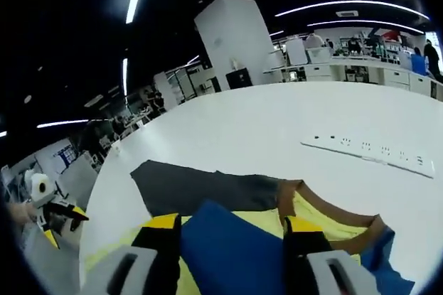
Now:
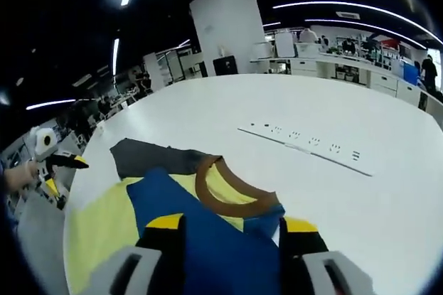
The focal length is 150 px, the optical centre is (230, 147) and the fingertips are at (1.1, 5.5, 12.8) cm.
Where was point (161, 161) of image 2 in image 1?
[209, 192]
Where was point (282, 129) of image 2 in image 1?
[351, 140]
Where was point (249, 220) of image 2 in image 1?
[365, 254]
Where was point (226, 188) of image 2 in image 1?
[325, 220]
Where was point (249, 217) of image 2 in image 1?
[364, 251]
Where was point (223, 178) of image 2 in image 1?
[316, 208]
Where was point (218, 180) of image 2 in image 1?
[313, 213]
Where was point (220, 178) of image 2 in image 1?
[314, 210]
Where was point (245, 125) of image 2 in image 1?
[308, 139]
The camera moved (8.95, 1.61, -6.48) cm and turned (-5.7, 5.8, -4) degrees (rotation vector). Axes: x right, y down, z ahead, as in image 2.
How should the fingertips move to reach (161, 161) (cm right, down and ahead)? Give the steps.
In image 1: (209, 192)
Lens distortion: too large to triangulate
Depth ≈ 28.9 cm
Right of the camera ≈ -14.5 cm
Down from the camera ≈ 3.0 cm
Offset = (right, down, depth) - fingertips = (-14.5, 3.0, 28.9) - (1.1, 5.5, 12.8) = (-15.6, -2.5, 16.1) cm
If I closed now, would that point be between the fingertips? no
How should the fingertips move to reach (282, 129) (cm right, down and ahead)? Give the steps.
In image 1: (351, 140)
Lens distortion: too large to triangulate
Depth ≈ 29.6 cm
Right of the camera ≈ 10.8 cm
Down from the camera ≈ -3.8 cm
Offset = (right, down, depth) - fingertips = (10.8, -3.8, 29.6) - (1.1, 5.5, 12.8) = (9.7, -9.3, 16.8) cm
If I closed now, would that point be between the fingertips? no
